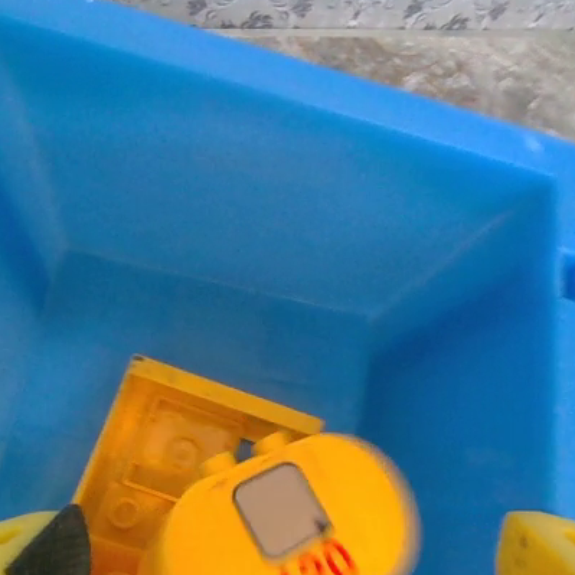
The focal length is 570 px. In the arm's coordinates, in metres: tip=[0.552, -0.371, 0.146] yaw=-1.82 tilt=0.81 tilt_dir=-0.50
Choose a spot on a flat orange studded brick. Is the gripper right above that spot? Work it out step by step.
Flat orange studded brick: at (175, 461)
Where the gripper would land: (208, 533)
Error right in the image: about -0.014 m
Error up in the image: about 0.021 m
Image right, in the arm's axes = (cos(yaw), sin(yaw)) = (cos(-1.82), sin(-1.82)) = (-0.247, -0.969)
Image up, in the arm's axes = (-sin(yaw), cos(yaw)) = (0.969, -0.247)
Move = error right * image right + error up * image up = -0.014 * (-0.247, -0.969) + 0.021 * (0.969, -0.247) = (0.024, 0.008) m
Target = tip + move = (0.552, -0.371) + (0.024, 0.008) = (0.576, -0.363) m
Distance to move = sqrt(0.024^2 + 0.008^2) = 0.025 m
Lined up (within 0.02 m)? 0.025 >= 0.02, so no
